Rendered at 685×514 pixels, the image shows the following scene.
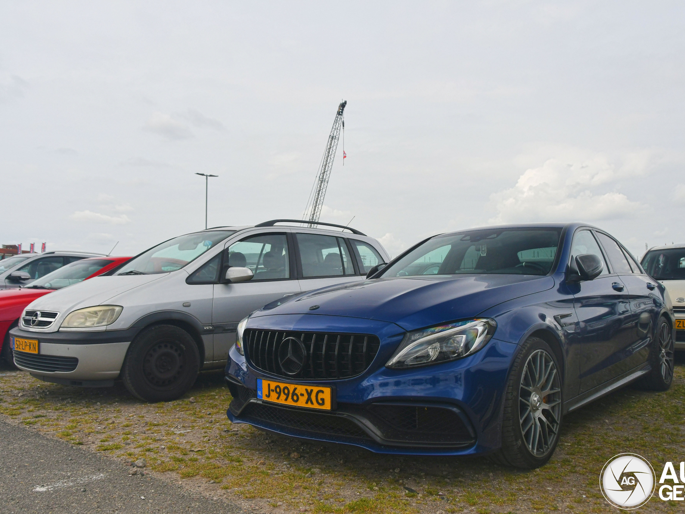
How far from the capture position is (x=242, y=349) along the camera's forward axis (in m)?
3.67

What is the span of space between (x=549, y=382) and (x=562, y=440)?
0.73 metres

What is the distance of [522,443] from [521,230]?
76.9 inches

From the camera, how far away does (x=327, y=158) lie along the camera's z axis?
64.9 m

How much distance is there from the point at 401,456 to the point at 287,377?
903mm

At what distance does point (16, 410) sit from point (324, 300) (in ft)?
10.4

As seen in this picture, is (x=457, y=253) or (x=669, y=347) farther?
(x=669, y=347)

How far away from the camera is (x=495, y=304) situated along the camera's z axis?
310cm

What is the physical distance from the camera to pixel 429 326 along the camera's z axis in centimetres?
294

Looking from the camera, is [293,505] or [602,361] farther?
[602,361]

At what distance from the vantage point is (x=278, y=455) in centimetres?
351

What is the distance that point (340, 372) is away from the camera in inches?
119

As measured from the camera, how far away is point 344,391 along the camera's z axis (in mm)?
2953

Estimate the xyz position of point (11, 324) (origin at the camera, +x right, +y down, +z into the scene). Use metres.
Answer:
(-3.89, 0.79, 6.70)

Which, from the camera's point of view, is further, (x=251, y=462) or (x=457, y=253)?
(x=457, y=253)

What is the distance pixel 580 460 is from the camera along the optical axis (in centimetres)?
331

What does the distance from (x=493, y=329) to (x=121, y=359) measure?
11.0 feet

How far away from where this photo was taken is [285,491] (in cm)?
293

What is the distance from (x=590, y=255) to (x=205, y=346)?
345 cm

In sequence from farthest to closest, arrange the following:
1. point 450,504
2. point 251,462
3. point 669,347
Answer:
point 669,347 → point 251,462 → point 450,504

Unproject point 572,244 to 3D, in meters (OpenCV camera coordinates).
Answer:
(1.71, -0.09, 4.14)

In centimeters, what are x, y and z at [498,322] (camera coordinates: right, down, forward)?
(83, 35, 298)

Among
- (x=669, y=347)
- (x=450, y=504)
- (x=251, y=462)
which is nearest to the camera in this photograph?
(x=450, y=504)
